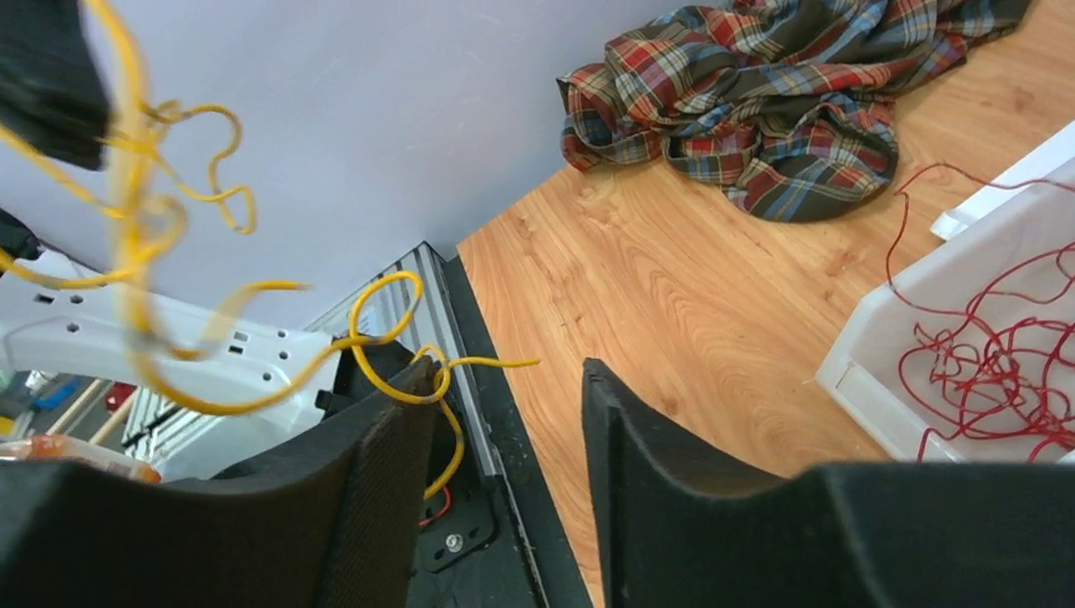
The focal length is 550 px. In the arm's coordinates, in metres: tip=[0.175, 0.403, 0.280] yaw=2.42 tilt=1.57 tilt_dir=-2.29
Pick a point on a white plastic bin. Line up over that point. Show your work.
White plastic bin: pixel (1028, 227)
Spot straight below the gripper: (732, 585)
Gap right in the image ≈ 0.208 m
Gap up in the image ≈ 0.142 m
Image right, in the arm's axes = (cos(yaw), sin(yaw)) = (cos(2.42), sin(2.42)) = (-0.751, 0.661)
Image up, in the arm's axes = (-sin(yaw), cos(yaw)) = (-0.661, -0.751)
Move = gap right * image right + gap up * image up = 0.208 * (-0.751, 0.661) + 0.142 * (-0.661, -0.751) = (-0.250, 0.031) m
Target = tip + move = (0.175, 0.403) + (-0.250, 0.031) = (-0.075, 0.434) m
Length of the move = sqrt((-0.250)^2 + 0.031^2) = 0.252 m
Lined up before the move (within 0.02 m)? 0.252 >= 0.02, so no
